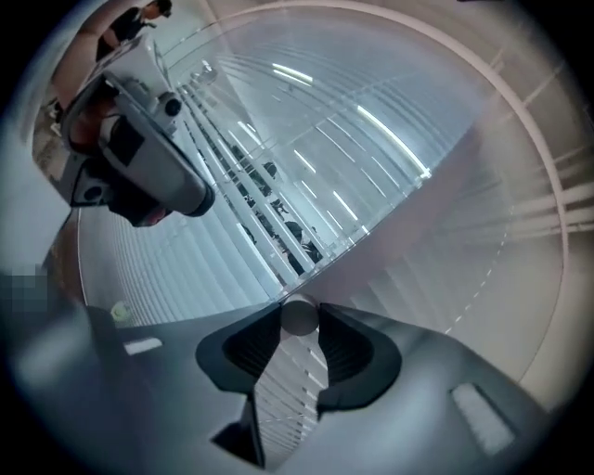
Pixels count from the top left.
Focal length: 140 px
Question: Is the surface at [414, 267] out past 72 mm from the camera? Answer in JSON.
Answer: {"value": true}

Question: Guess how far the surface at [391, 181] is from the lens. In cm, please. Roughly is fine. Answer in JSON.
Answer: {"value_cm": 15}

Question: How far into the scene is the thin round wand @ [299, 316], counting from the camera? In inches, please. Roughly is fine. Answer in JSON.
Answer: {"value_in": 4}

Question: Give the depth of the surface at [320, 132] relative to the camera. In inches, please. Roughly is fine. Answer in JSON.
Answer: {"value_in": 6}

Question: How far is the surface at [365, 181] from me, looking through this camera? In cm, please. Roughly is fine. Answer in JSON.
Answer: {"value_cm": 15}

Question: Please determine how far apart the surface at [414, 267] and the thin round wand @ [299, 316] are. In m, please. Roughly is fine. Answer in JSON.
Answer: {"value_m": 0.15}

